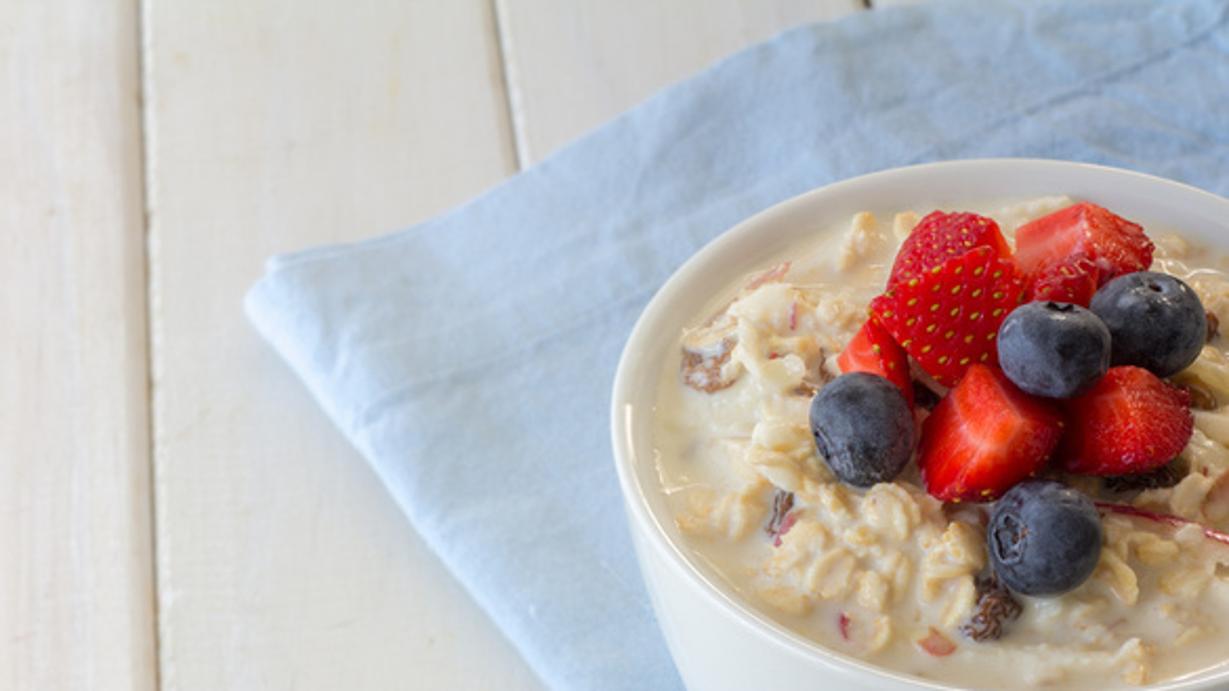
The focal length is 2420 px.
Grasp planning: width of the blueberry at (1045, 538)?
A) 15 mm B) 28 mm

A

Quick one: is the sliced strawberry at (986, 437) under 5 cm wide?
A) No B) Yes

B

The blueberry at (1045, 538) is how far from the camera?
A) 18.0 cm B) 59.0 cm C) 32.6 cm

C

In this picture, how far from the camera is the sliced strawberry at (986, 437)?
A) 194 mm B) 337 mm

B

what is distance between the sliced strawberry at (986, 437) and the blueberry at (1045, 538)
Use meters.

0.019 m.

